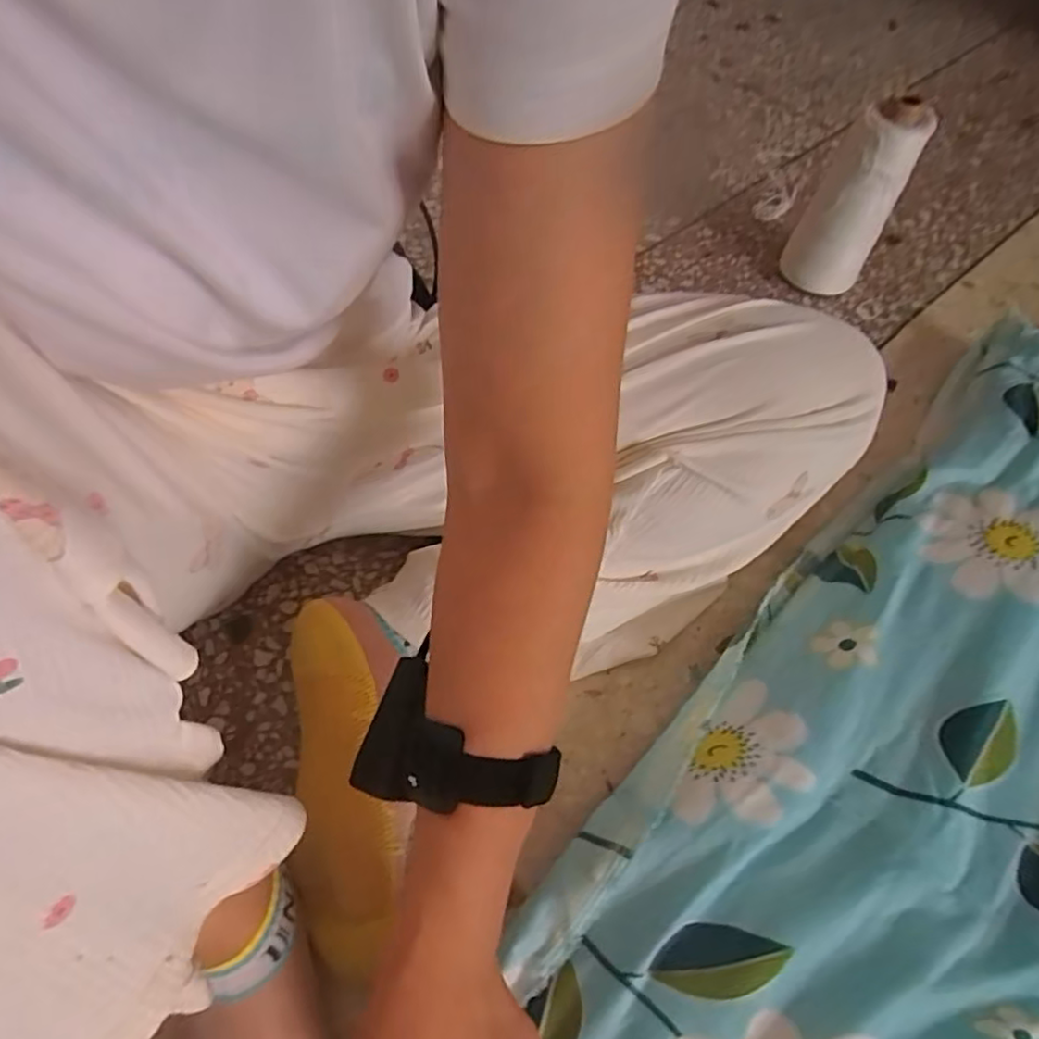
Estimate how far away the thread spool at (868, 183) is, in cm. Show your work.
Edges: (909, 94), (805, 292)
Real span: about 21.3 cm
Span in pixels = sqrt((909 - 805)^2 + (292 - 94)^2) = 224 px
Focal length: about 670 px
Depth = focal length * real span / span in pixels = 670 * 21.3 / 224 = 63.7 cm
